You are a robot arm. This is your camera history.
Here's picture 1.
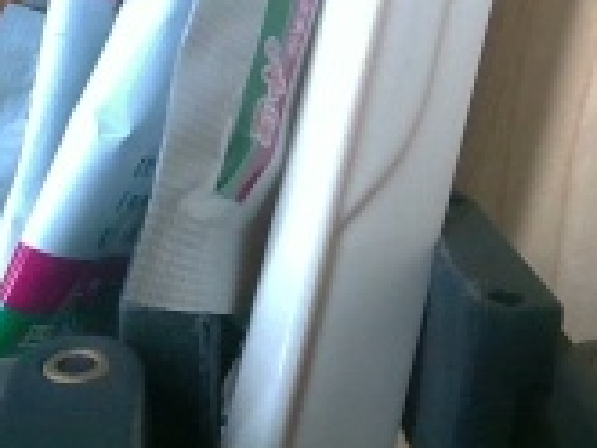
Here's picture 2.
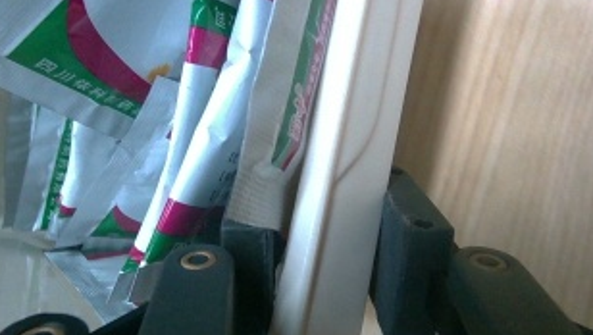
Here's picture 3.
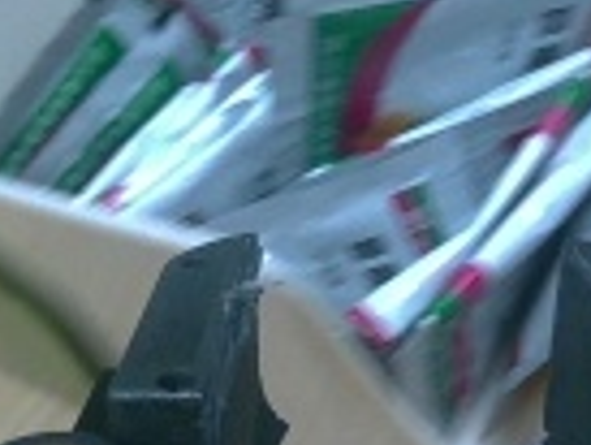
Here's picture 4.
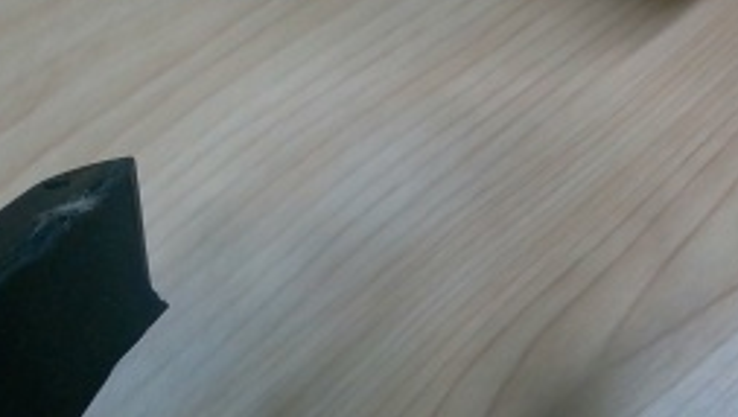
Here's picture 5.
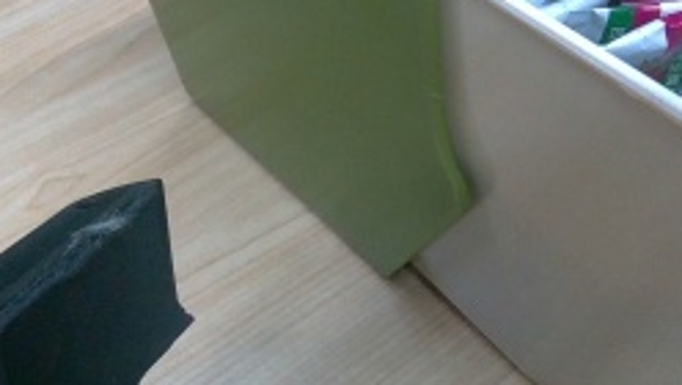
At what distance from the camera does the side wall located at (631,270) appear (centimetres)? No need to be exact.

8 cm.

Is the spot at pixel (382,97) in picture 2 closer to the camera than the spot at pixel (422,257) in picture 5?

Yes.

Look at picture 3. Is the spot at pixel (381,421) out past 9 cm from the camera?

Yes.

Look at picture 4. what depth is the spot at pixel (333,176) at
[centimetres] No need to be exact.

15 cm.

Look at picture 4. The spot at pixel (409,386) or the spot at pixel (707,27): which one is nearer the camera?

The spot at pixel (409,386).

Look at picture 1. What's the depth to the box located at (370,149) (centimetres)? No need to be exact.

8 cm.

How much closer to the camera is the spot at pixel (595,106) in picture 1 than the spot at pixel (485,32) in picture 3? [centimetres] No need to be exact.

7 cm.

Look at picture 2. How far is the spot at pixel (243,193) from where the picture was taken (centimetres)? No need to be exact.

8 cm.

